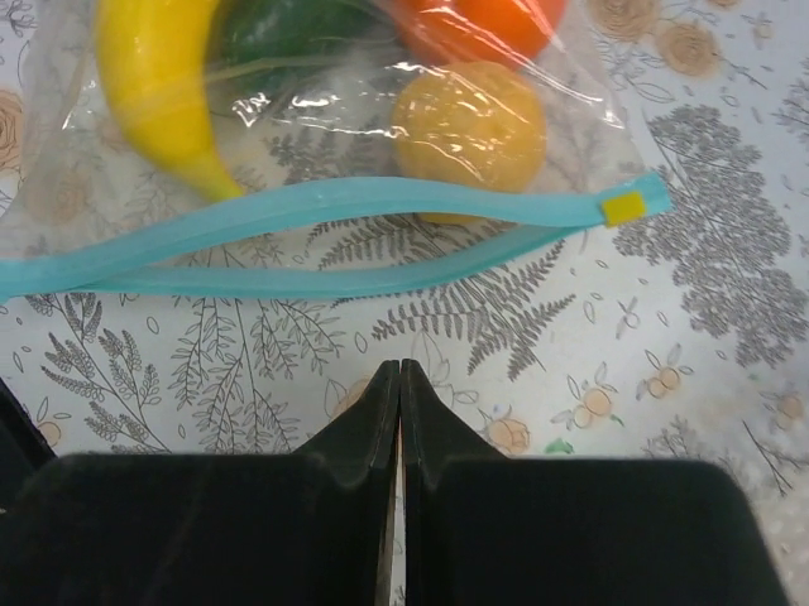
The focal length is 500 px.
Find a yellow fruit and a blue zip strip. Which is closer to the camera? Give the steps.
Yellow fruit: pixel (468, 126), depth ≈ 18.8 cm
Blue zip strip: pixel (316, 215), depth ≈ 16.5 cm
Depths: 16.5 < 18.8
Answer: blue zip strip
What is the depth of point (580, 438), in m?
0.222
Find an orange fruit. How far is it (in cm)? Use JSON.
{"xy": [478, 19], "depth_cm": 19.7}
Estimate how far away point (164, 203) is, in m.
0.219
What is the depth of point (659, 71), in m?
0.245
